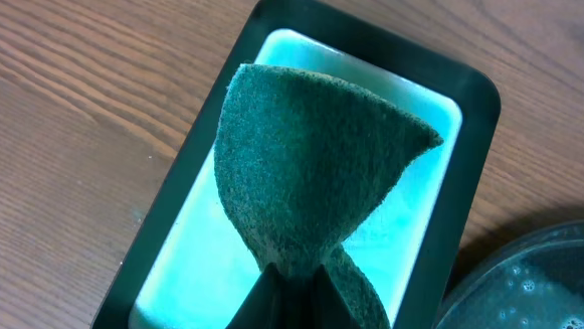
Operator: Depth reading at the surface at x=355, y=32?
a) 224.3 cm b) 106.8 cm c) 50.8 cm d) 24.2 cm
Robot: d
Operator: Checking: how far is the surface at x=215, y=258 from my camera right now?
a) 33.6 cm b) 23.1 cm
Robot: b
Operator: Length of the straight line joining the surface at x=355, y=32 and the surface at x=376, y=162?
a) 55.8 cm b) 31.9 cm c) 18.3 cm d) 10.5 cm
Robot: c
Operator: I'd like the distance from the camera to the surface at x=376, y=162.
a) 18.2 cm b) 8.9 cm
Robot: b
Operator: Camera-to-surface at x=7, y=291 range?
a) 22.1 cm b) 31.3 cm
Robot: a
